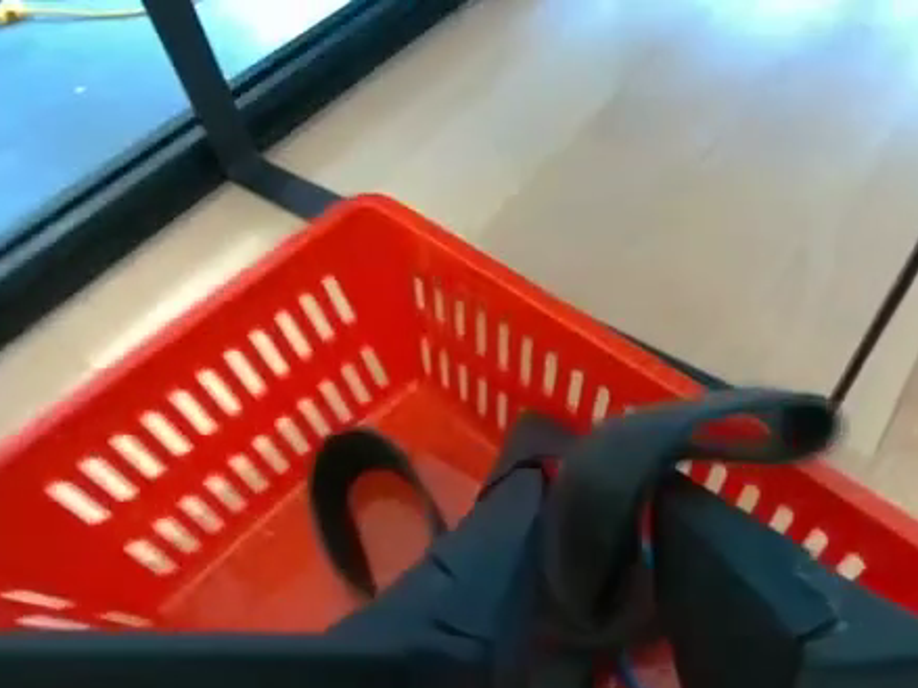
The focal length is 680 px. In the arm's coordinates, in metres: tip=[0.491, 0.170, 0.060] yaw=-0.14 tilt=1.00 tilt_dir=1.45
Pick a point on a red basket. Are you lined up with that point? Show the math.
Red basket: at (122, 523)
Going straight down, the gripper lands at: (593, 501)
Error right in the picture ≈ -0.101 m
Error up in the picture ≈ 0.013 m (as if seen from straight overhead; perspective puts the point's pixel below the landing spot)
Picture right, in the arm's axes = (cos(yaw), sin(yaw)) = (cos(-0.14), sin(-0.14)) = (0.990, -0.140)
Picture up, in the arm's axes = (-sin(yaw), cos(yaw)) = (0.140, 0.990)
Move = error right · picture right + error up · picture up = -0.101 · (0.990, -0.140) + 0.013 · (0.140, 0.990) = (-0.098, 0.027) m
Target = tip + move = (0.491, 0.170) + (-0.098, 0.027) = (0.393, 0.197) m
Distance to move = √((-0.098)² + 0.027²) = 0.102 m
Lined up (within 0.02 m)? 0.102 ≥ 0.02, so no
